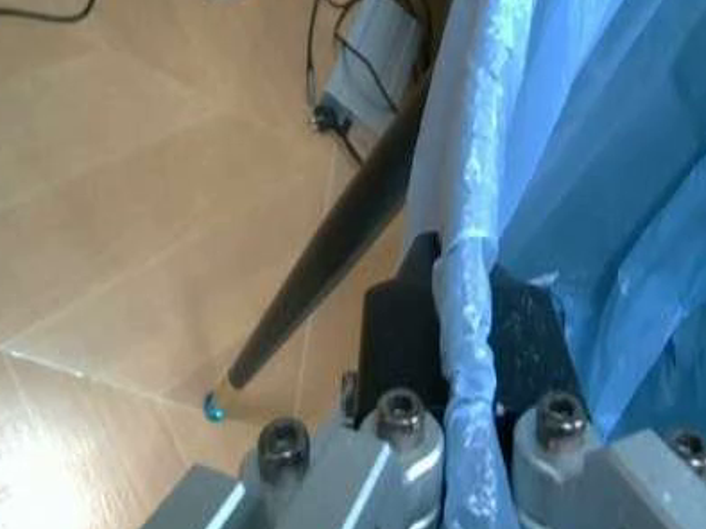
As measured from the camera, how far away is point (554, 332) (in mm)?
109

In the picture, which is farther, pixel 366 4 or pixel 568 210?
pixel 366 4

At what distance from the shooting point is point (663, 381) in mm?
255

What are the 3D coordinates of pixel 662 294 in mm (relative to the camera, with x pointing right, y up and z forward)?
(134, -10, 240)

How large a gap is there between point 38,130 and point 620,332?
0.870 metres

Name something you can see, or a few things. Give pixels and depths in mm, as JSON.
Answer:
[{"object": "light-blue plastic bag", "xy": [690, 140], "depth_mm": 205}]

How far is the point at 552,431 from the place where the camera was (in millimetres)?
89

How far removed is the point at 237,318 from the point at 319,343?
0.443 feet

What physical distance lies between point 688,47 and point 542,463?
152mm

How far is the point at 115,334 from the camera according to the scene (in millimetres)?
840

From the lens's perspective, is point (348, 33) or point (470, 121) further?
point (348, 33)

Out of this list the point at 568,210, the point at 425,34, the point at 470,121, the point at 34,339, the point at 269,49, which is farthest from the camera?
the point at 425,34

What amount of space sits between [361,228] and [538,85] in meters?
0.378

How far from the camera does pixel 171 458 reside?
0.819 metres

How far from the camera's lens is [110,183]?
35.46 inches

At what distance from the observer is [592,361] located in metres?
0.253

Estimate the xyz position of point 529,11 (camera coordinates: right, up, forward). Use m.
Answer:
(0.039, 0.041, 0.125)

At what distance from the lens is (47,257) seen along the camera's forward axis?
0.836 m
